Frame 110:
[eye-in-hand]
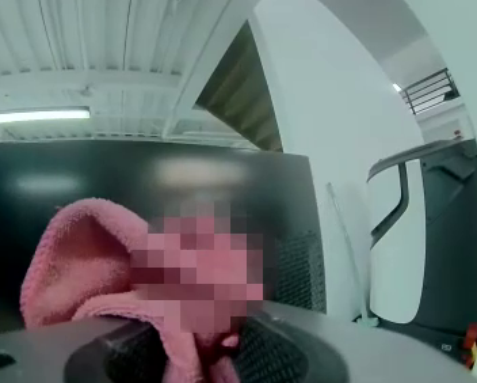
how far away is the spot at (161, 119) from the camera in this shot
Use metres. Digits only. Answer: 3.0
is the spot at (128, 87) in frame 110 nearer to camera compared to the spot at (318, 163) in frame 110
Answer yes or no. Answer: no
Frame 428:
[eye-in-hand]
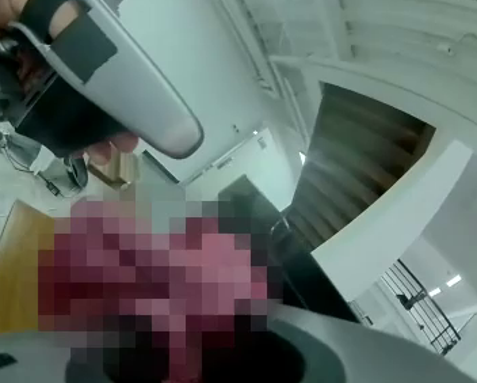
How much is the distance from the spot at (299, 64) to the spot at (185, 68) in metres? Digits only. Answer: 1.6
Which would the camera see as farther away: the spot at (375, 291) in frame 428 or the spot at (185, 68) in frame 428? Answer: spot at (375, 291) in frame 428
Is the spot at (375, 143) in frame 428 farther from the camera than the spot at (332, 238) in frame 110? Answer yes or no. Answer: yes
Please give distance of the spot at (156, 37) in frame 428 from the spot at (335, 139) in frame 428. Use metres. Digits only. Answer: 2.6
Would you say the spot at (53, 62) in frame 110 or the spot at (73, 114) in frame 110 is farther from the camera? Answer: spot at (73, 114) in frame 110
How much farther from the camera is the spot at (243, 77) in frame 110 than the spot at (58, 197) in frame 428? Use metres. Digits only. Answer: 0.9
